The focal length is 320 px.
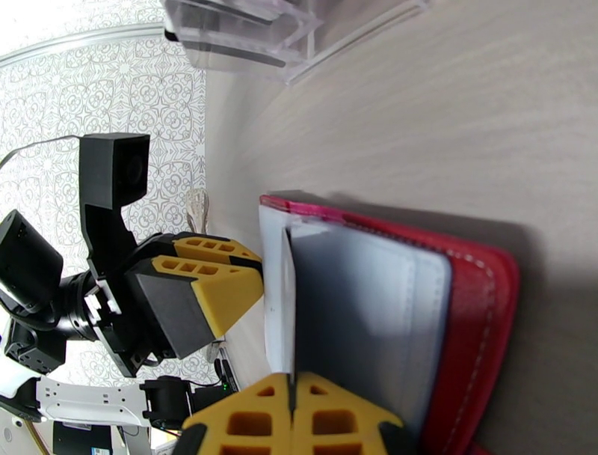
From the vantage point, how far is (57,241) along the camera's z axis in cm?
59.8

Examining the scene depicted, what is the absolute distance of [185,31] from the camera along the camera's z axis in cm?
7.3

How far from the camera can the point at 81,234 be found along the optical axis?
0.62 m

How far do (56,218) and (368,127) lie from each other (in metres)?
0.79

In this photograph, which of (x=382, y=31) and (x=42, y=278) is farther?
(x=42, y=278)

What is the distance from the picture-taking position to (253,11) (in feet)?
0.23

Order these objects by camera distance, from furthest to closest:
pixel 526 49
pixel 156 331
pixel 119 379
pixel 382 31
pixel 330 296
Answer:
pixel 119 379, pixel 156 331, pixel 330 296, pixel 382 31, pixel 526 49

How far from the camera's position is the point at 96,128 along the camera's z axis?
60.6 centimetres

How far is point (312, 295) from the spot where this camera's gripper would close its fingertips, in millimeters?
31

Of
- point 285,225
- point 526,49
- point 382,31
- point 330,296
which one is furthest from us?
point 285,225

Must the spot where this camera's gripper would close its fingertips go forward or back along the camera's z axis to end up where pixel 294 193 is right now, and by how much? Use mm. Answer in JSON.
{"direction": "forward", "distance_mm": 49}

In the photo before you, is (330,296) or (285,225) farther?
(285,225)

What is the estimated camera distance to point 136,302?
163mm

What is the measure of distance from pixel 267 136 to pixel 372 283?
0.12m

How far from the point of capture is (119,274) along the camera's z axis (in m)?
0.16

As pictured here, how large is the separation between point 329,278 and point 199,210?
0.51m

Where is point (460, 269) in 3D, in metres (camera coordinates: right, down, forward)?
(0.028, 0.006, 0.048)

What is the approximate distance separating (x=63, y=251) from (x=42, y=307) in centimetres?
58.5

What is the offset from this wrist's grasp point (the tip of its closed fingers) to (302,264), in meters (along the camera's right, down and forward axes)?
(0.000, -0.038, 0.019)

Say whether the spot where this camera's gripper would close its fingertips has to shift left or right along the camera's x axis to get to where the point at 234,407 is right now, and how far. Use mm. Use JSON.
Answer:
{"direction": "left", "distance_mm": 18}

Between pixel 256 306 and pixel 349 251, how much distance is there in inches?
6.56

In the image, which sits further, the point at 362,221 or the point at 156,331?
the point at 156,331

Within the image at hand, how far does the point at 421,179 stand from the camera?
0.06 meters

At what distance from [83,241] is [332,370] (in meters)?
0.75

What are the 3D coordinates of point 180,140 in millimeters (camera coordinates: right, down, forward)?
(-273, -216, 683)

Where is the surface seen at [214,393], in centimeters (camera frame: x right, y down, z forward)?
(-12.5, 24.6, 42.4)

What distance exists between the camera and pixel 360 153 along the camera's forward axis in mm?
86
